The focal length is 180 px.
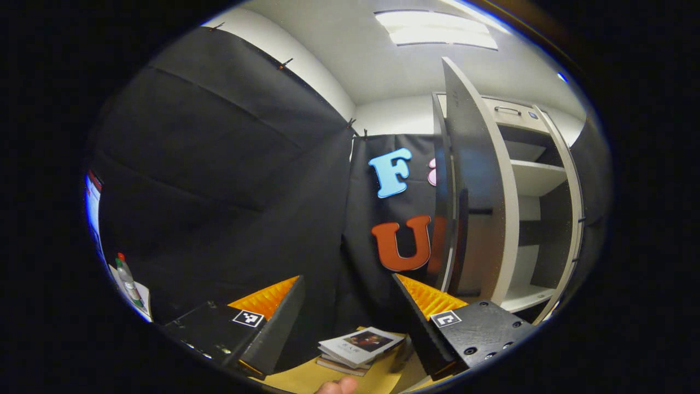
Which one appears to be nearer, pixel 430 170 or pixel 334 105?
pixel 430 170

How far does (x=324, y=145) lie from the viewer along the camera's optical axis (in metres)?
0.835

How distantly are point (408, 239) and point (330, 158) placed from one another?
1.964 ft

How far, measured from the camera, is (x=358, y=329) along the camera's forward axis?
2.360ft

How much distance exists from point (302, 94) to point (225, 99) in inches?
15.15

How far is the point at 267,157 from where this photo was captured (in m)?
0.565

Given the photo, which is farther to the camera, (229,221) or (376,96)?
(376,96)

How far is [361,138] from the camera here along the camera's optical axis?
1.103 m

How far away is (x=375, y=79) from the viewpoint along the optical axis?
4.881ft

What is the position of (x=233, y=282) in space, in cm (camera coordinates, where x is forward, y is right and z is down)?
(44.5, -40.0, 32.4)

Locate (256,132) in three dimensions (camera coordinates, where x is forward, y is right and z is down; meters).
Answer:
(0.504, -0.322, -0.263)

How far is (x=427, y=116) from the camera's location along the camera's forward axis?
144.7 centimetres

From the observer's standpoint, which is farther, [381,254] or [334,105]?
[334,105]

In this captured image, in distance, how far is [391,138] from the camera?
1021 millimetres

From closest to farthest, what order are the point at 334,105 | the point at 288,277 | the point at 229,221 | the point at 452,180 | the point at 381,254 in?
the point at 452,180
the point at 229,221
the point at 288,277
the point at 381,254
the point at 334,105

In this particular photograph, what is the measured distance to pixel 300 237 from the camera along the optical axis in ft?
2.202

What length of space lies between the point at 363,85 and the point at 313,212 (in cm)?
180.8

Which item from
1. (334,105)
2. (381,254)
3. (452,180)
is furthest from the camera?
(334,105)

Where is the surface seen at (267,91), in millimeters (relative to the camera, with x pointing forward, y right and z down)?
(484, -307, -460)

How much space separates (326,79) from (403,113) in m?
0.905

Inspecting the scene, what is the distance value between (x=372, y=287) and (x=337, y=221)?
17.08 inches

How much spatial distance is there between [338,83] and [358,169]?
1.416 meters

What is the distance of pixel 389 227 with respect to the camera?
819 mm
